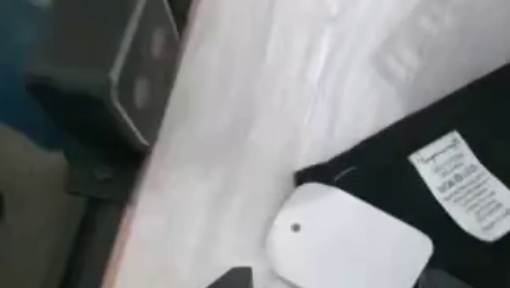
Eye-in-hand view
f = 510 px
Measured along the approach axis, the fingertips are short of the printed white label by 9cm.
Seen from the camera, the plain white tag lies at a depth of 19cm.
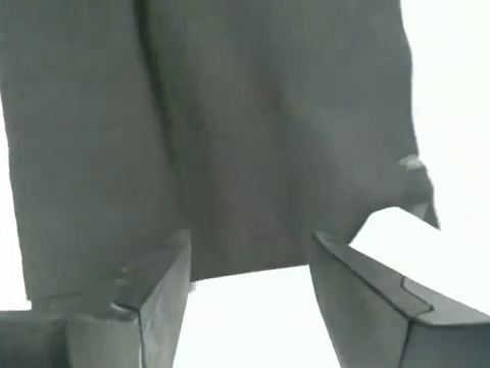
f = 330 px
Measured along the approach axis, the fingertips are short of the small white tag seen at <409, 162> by 4cm.
